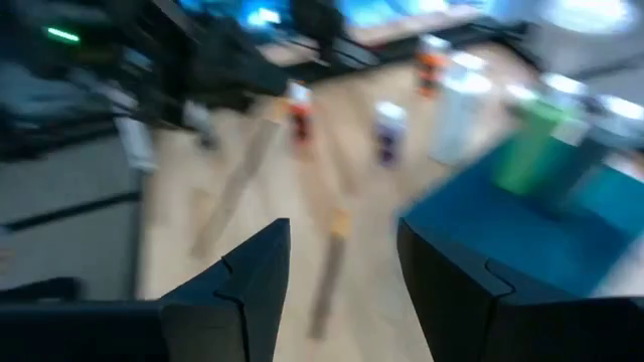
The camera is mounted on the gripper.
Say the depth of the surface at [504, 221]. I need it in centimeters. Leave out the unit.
42.8

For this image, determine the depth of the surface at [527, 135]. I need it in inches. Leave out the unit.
15.1

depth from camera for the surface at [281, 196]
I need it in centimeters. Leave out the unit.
48.8

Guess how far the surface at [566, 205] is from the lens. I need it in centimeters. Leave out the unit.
40.1

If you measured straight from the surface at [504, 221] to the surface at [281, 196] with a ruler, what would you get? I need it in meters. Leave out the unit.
0.308

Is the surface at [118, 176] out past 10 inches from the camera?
yes

